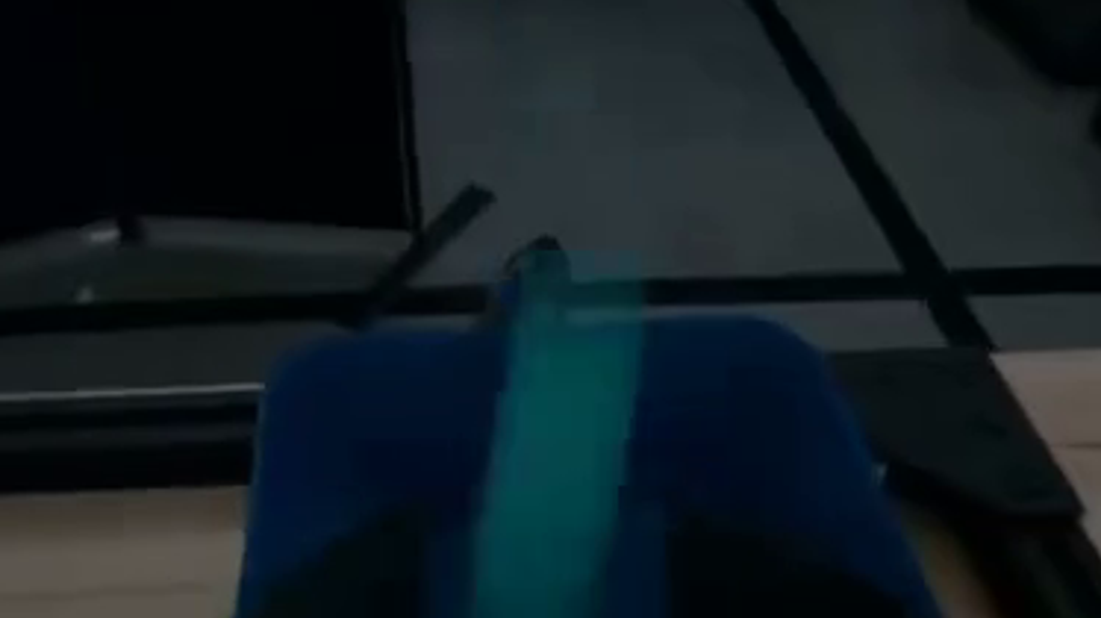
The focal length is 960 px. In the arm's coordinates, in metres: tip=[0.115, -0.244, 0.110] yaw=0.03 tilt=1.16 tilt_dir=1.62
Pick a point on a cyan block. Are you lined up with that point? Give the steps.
Cyan block: at (528, 534)
Going straight down, the gripper lands: below the picture
Offset right in the picture: about -0.003 m
Offset up in the picture: about -0.013 m (measured parallel to the ground, though from here the point appears above the landing spot)
Picture right, in the arm's axes = (cos(yaw), sin(yaw)) = (cos(0.03), sin(0.03)) = (1.000, 0.030)
Picture up, in the arm's axes = (-sin(yaw), cos(yaw)) = (-0.030, 1.000)
Move = offset right * picture right + offset up * picture up = -0.003 * (1.000, 0.030) + (-0.013) * (-0.030, 1.000) = (-0.003, -0.013) m
Goal = tip + move = (0.115, -0.244) + (-0.003, -0.013) = (0.112, -0.257) m
Distance to move = sqrt((-0.003)^2 + (-0.013)^2) = 0.013 m
Lined up (within 0.02 m)? 0.013 < 0.02, so yes
